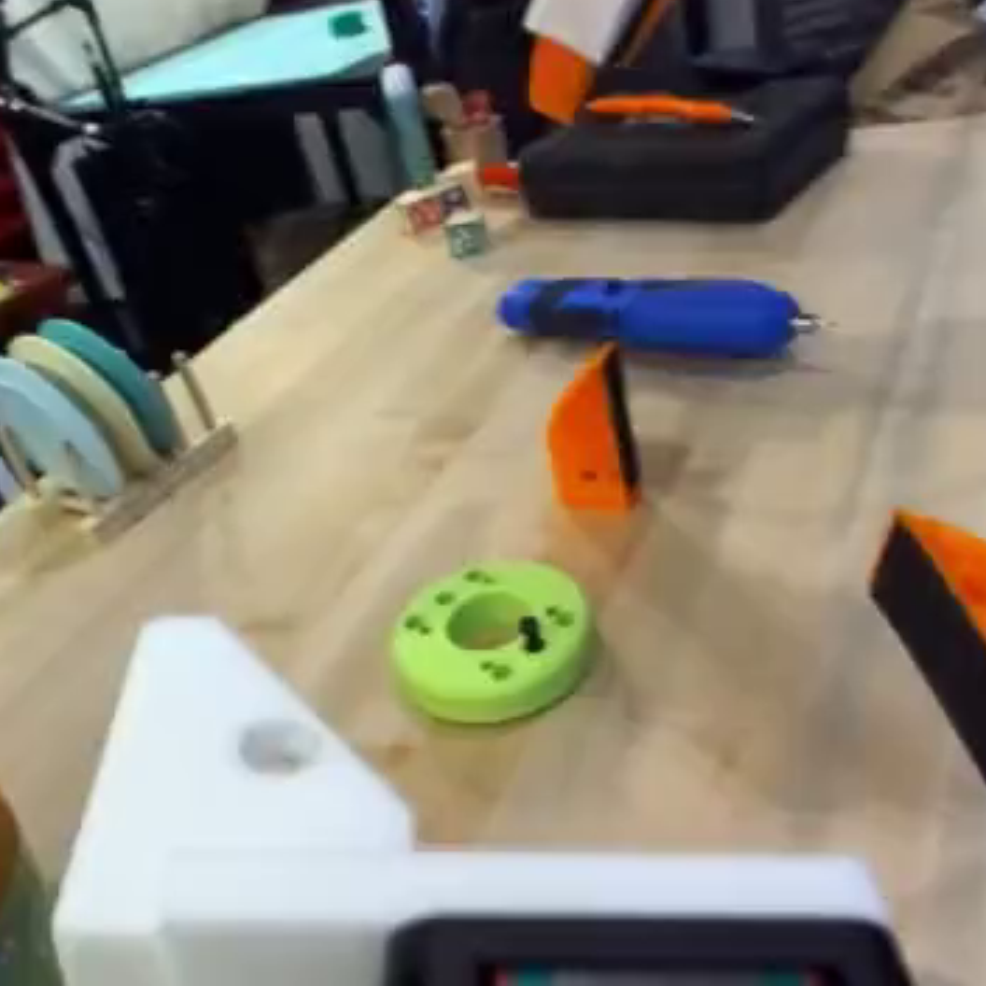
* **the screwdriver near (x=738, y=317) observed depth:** 0.586 m
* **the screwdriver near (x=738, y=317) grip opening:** 0.043 m
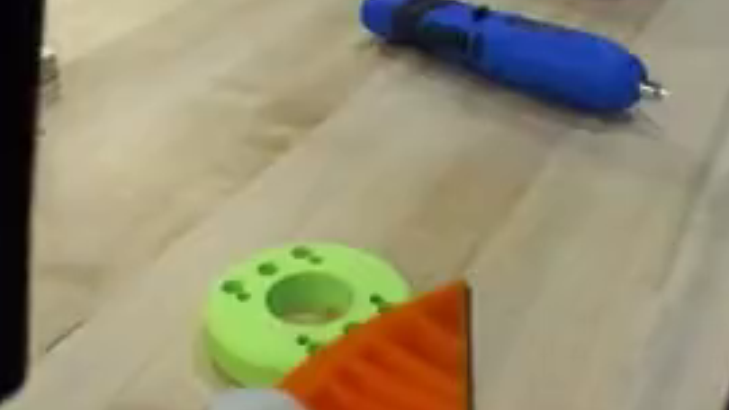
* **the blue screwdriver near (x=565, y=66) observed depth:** 0.599 m
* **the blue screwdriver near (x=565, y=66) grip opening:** 0.043 m
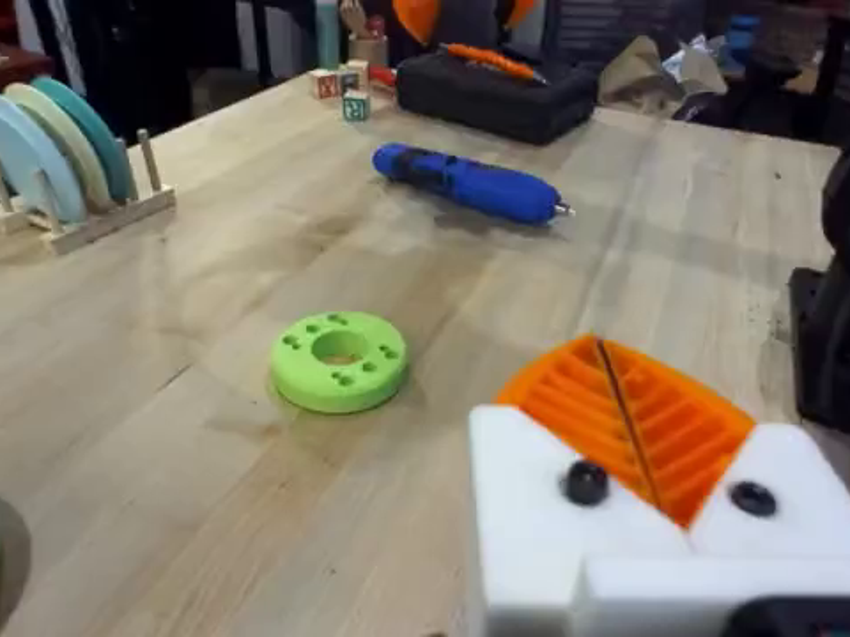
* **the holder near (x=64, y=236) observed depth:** 0.536 m
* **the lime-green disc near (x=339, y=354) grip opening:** 0.085 m
